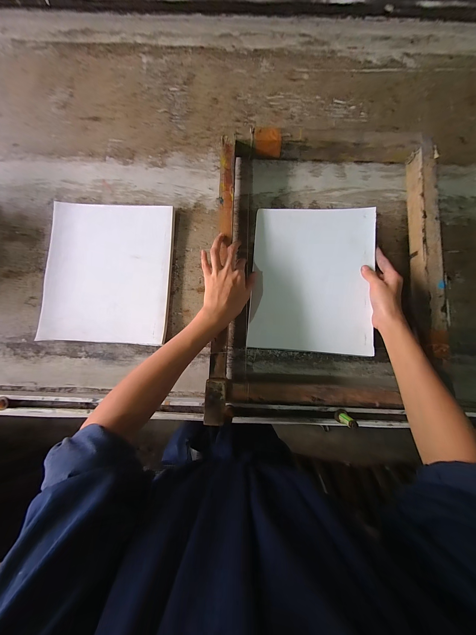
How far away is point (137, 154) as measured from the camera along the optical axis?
18.20 inches

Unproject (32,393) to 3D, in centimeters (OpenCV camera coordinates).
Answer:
(-37.8, 13.9, 39.9)

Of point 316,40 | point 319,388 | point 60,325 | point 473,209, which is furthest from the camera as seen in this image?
point 316,40

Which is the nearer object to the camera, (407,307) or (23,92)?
(407,307)

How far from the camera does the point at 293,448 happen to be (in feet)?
3.797

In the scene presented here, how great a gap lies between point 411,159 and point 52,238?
723 mm

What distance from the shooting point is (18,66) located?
0.489 m

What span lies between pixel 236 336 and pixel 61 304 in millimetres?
333

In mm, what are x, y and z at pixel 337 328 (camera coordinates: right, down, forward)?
(179, 21, 393)

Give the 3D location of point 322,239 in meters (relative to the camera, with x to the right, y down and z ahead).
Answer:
(0.158, -0.146, 0.407)

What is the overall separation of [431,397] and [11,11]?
1.152 meters

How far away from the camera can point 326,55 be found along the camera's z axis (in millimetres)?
490

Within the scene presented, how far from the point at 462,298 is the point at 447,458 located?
32.0cm

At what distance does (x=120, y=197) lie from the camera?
450 mm

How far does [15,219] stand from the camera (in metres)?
0.441

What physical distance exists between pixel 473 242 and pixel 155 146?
686 millimetres

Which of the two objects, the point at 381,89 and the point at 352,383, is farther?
the point at 381,89

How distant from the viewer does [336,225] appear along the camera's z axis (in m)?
0.405

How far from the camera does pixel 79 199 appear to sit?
44.8cm

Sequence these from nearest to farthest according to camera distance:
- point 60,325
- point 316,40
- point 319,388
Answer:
point 319,388
point 60,325
point 316,40

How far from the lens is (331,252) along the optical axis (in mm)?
405

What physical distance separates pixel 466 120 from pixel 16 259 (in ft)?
3.227

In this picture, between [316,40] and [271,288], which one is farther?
[316,40]
